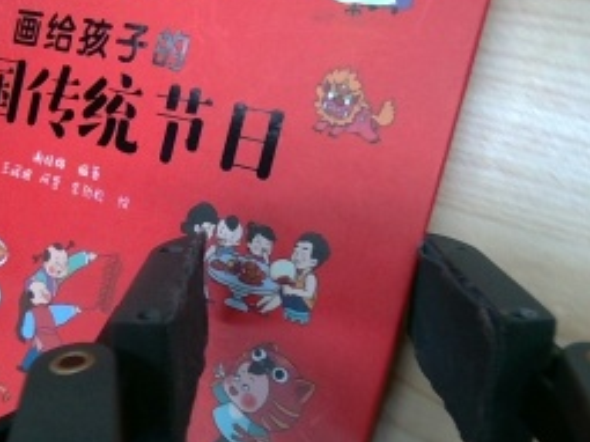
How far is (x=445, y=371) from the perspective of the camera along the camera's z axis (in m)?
0.08

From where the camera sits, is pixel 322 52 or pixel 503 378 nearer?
pixel 503 378

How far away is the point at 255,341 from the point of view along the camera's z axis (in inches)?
3.76

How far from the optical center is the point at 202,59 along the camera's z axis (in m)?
0.10

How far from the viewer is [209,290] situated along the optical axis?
98 millimetres

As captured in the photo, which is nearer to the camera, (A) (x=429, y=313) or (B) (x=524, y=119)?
(A) (x=429, y=313)

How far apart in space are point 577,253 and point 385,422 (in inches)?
2.14

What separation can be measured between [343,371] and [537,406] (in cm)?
3.4

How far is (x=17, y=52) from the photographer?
0.429ft

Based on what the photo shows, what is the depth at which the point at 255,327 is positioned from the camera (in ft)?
0.31

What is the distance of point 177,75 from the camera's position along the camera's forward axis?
0.337 feet

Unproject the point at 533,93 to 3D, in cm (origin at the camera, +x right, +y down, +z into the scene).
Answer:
(5.0, -2.6, 10.9)

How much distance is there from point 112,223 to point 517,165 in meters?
0.09

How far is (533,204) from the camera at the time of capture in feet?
0.35

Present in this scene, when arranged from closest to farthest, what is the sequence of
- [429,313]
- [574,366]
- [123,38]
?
[574,366] → [429,313] → [123,38]

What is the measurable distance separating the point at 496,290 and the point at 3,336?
11.2 centimetres

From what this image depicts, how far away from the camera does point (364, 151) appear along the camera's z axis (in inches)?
3.64

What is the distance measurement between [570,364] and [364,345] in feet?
0.12

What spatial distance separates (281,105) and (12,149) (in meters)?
0.07

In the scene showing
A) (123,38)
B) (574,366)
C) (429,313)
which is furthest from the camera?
(123,38)

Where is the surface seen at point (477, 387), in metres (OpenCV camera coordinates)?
(0.025, 0.023, 0.070)

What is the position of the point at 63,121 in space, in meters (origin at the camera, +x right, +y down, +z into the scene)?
(-0.058, -0.025, 0.124)
